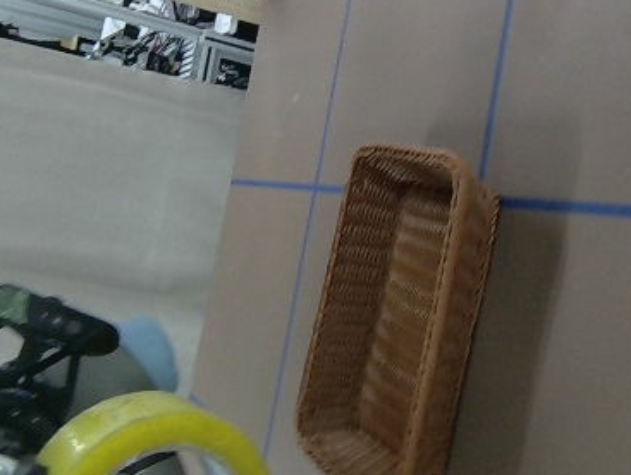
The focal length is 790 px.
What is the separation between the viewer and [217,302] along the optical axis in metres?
1.47

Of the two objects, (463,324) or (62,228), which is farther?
(62,228)

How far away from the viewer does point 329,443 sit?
89.4cm

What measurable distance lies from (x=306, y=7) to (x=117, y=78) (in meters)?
0.83

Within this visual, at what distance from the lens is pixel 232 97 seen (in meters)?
2.10

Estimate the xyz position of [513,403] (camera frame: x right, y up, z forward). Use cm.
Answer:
(17.4, -14.5, 70.4)

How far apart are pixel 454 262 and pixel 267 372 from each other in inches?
22.32

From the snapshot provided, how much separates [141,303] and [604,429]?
156.4cm

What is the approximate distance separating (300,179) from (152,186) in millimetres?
904

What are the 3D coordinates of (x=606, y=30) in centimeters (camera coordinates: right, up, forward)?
(24.8, 17.6, 65.4)

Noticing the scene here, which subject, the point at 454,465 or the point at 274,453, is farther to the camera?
the point at 274,453

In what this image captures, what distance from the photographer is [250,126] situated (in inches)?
57.80

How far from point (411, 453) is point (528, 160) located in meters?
0.29

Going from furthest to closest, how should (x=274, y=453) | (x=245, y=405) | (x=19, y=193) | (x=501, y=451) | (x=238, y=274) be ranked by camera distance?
(x=19, y=193)
(x=238, y=274)
(x=245, y=405)
(x=274, y=453)
(x=501, y=451)

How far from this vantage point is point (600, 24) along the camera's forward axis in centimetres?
66.1

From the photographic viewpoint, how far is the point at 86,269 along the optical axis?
6.467 feet

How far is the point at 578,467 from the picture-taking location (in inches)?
24.66

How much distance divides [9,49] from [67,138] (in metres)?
0.25

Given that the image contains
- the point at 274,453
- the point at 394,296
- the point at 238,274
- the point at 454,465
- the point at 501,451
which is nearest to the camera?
the point at 501,451

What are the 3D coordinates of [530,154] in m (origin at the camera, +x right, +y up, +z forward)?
(0.200, 0.077, 0.726)

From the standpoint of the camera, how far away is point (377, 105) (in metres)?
1.02

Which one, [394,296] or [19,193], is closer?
[394,296]

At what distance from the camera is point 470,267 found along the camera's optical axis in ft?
2.42
